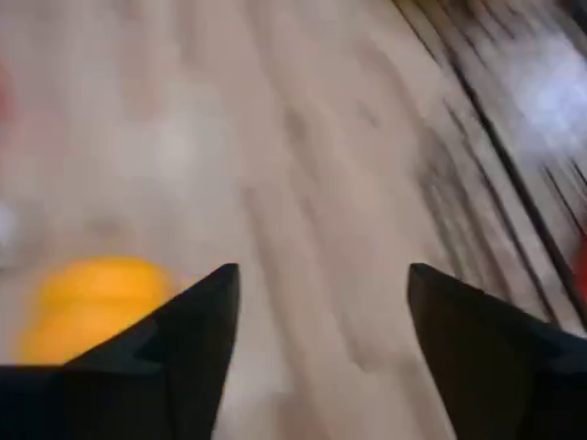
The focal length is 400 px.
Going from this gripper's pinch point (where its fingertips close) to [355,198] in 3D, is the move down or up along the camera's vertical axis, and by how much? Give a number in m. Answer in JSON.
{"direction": "up", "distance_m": 0.035}

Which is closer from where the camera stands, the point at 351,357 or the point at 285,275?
the point at 351,357

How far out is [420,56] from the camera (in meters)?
0.40

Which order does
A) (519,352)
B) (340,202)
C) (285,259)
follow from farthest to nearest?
(340,202)
(285,259)
(519,352)

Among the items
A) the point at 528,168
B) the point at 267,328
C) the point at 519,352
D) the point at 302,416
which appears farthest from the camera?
the point at 528,168

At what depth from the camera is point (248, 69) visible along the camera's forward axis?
1.231 ft

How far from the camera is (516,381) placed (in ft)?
0.21

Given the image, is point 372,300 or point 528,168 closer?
point 372,300

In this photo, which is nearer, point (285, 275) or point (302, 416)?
point (302, 416)

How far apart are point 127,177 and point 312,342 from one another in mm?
189

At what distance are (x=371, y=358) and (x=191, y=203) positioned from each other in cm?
17.2

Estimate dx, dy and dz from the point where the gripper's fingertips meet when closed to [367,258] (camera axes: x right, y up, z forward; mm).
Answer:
(43, -11, 186)

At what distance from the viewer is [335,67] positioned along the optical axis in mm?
383

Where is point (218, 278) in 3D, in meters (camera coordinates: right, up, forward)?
(-0.018, -0.014, 0.097)

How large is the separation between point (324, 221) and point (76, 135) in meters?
0.22

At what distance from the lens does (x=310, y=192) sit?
1.043 ft

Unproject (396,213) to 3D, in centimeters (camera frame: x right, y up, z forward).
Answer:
(8.1, 0.5, 31.4)

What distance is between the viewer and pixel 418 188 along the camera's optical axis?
326mm

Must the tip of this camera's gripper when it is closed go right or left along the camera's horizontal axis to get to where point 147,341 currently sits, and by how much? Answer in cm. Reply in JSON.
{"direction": "left", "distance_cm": 3.5}

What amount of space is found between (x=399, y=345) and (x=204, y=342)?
0.22 m

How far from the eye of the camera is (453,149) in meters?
0.35

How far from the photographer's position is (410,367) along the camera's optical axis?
0.860ft

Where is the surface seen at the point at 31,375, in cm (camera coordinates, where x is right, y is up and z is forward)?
(-2.3, -1.4, 3.6)

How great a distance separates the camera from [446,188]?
0.33 meters

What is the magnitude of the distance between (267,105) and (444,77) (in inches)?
6.99

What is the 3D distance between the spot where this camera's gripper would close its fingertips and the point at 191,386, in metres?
0.05

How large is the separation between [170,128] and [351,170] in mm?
156
